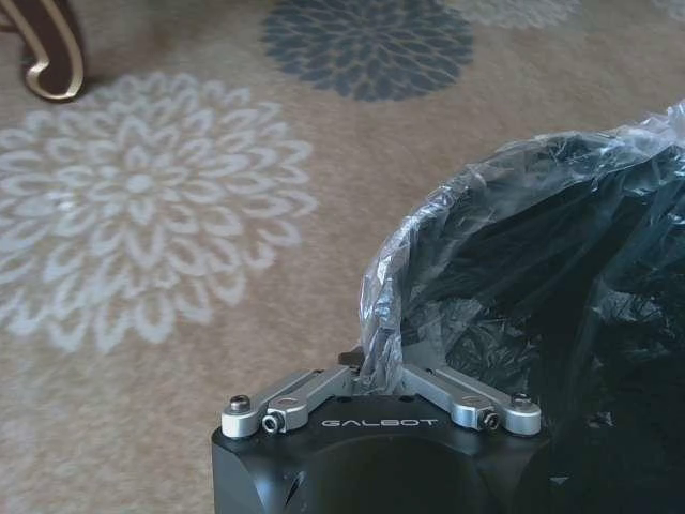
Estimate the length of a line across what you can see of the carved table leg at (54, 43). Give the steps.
Physical size ≈ 8.0 cm
Opposite edges: (24, 53), (79, 35)
Size in the image = √((79 − 24)² + (53 − 35)²) = 58 px
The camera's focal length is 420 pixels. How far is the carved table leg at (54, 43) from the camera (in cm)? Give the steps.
Depth = focal length × physical size / size in the image = 420 × 8.0 / 58 = 57.9 cm
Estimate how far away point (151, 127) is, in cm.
59.0
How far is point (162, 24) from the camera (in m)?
0.719
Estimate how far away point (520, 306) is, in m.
0.230
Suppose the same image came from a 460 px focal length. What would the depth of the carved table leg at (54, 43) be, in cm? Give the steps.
Depth = focal length × physical size / size in the image = 460 × 8.0 / 58 = 63.4 cm
